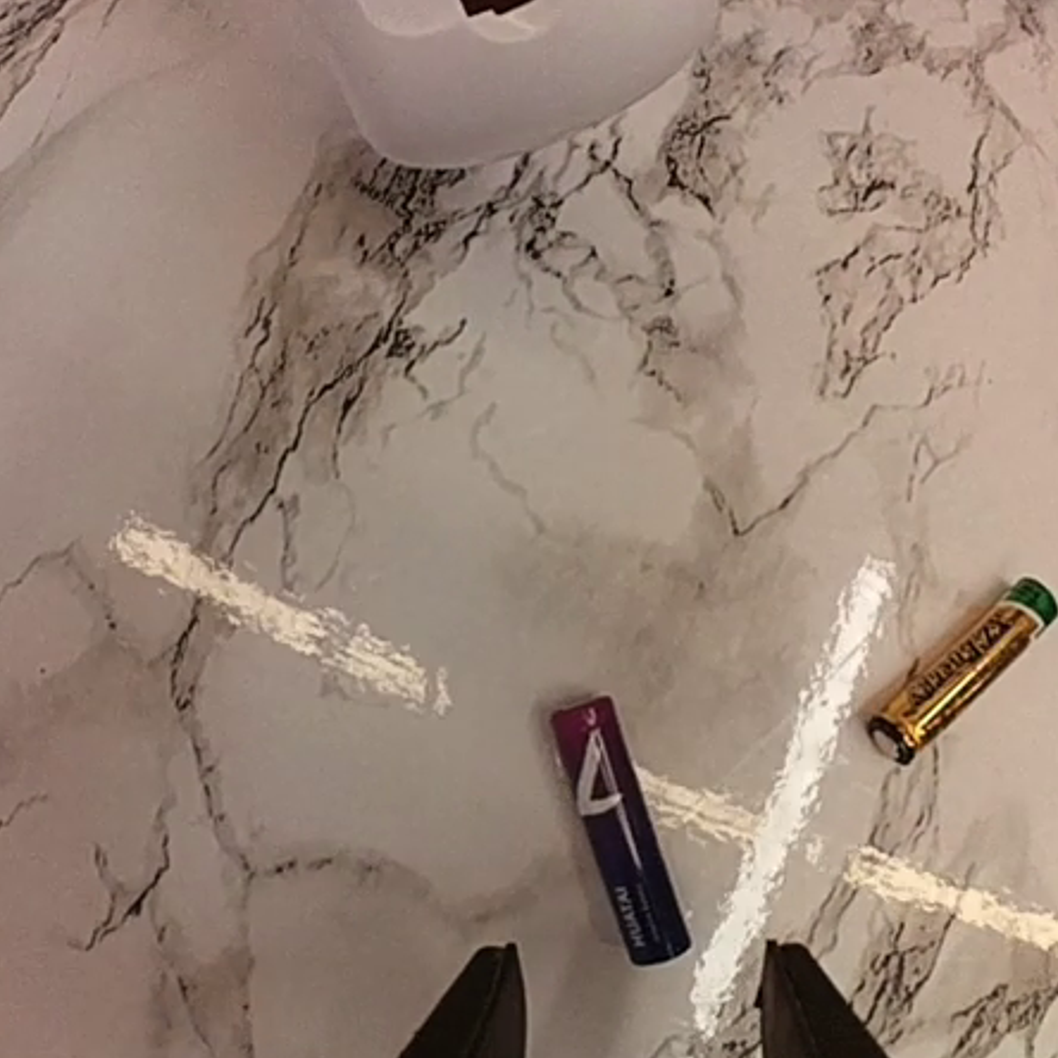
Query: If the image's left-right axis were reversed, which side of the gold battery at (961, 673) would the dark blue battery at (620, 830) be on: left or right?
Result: right
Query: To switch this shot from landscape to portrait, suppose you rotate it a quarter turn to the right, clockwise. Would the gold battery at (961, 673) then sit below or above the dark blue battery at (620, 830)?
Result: below
